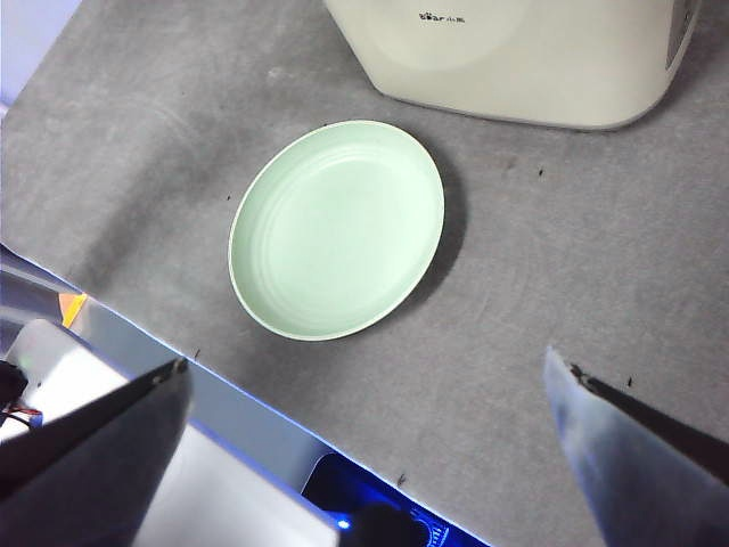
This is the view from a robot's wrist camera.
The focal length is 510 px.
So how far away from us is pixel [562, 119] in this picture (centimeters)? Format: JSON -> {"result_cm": 37}
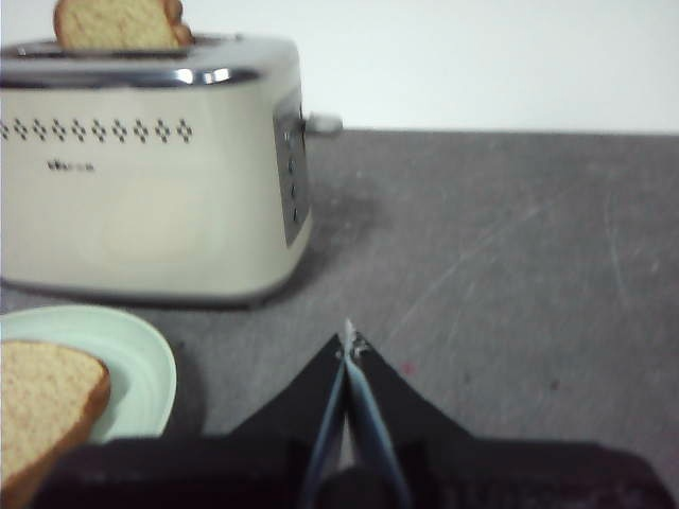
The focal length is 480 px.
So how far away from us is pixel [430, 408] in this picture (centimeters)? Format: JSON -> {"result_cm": 9}
